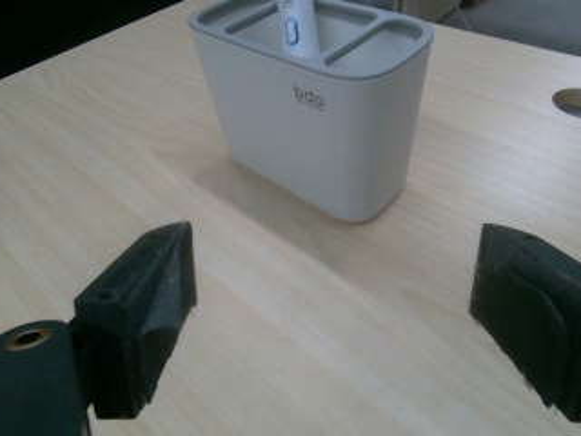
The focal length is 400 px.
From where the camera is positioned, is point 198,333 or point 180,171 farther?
point 180,171

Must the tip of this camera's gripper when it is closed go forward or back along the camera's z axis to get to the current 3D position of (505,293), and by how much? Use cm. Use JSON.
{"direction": "back", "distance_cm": 2.9}

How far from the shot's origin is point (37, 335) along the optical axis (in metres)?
0.06

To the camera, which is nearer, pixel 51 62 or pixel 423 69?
pixel 423 69

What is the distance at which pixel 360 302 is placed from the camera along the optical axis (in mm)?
233

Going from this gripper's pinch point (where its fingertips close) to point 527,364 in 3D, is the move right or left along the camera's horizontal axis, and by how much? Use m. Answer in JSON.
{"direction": "right", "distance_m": 0.037}

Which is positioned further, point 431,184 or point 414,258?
point 431,184

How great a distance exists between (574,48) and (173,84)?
6.418ft

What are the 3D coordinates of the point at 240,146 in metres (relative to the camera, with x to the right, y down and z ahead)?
(-0.038, -0.054, 0.300)

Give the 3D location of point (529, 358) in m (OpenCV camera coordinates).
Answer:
(0.047, 0.028, 0.077)

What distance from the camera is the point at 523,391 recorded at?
0.19 m

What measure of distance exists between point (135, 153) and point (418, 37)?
252 millimetres

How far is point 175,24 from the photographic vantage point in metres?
0.54

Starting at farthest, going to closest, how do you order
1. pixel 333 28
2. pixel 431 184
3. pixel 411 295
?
pixel 431 184, pixel 333 28, pixel 411 295

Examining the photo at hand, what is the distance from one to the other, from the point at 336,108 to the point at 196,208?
143 millimetres

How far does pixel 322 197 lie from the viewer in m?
0.27

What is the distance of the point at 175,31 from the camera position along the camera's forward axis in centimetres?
52.2

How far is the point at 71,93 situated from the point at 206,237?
0.28 m

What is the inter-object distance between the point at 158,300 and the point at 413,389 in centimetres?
16.5

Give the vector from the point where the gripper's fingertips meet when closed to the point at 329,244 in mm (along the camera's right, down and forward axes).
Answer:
(15, 11, 151)

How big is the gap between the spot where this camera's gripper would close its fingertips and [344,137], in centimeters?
11.4

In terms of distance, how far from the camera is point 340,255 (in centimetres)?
25.7

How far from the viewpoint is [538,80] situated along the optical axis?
36.9cm

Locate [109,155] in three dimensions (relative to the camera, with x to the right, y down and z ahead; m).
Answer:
(-0.161, -0.056, 0.354)

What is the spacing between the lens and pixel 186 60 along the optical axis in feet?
1.52

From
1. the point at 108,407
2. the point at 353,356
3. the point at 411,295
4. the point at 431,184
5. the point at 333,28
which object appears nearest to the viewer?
the point at 108,407

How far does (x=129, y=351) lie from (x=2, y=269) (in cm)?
27.3
